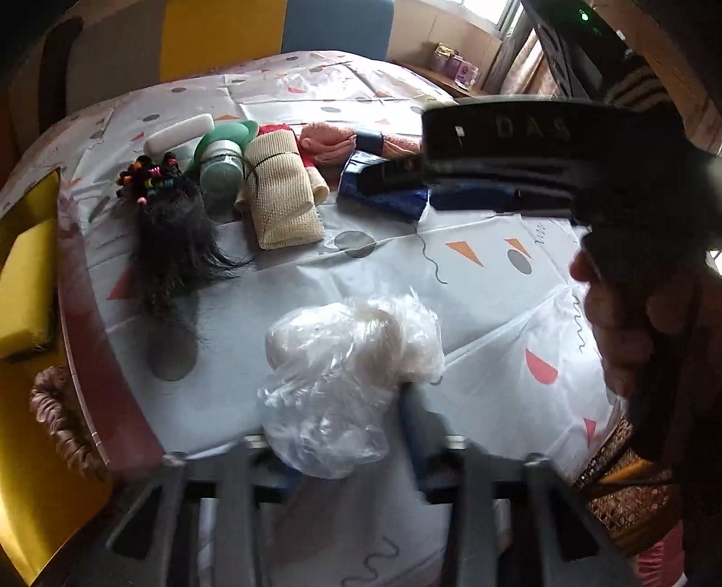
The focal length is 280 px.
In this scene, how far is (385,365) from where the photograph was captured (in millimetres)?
101

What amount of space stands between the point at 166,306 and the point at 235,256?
5.3 centimetres

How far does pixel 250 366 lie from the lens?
4.99 inches

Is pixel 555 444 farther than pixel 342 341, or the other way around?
pixel 555 444

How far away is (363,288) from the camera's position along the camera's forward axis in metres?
0.168

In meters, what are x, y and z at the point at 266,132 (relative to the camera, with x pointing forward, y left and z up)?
(0.203, 0.080, 0.166)

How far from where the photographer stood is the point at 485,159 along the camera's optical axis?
2.45 inches

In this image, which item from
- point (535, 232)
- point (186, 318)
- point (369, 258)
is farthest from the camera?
point (535, 232)

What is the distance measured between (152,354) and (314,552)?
123 mm

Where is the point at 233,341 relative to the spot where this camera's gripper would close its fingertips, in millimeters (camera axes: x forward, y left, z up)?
(0, 61, 21)

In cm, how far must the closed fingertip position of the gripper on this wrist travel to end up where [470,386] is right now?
7.0

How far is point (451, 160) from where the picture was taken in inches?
2.69

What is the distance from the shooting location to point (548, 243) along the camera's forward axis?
27.3 centimetres

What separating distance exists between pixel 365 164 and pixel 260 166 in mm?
88

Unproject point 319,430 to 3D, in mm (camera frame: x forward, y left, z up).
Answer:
(81, 11, -36)

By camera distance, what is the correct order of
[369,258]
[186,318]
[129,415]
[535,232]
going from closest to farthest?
[129,415] < [186,318] < [369,258] < [535,232]

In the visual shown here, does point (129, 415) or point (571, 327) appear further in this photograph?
point (571, 327)

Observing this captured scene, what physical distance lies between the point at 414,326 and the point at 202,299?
0.369ft

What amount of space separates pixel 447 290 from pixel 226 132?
21.6cm

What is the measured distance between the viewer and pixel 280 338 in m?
0.096

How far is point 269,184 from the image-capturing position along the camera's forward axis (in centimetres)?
15.8

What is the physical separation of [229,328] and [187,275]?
0.129 feet

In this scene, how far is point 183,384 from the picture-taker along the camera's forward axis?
0.368ft

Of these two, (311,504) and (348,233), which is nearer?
(311,504)

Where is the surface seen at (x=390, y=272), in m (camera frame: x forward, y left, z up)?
(0.181, -0.023, 0.028)

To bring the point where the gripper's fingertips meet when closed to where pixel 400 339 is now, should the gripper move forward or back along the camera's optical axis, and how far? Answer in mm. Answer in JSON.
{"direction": "back", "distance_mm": 23}

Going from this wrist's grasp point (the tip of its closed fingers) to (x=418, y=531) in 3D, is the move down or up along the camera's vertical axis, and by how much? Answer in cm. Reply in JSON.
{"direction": "down", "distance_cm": 6.9}
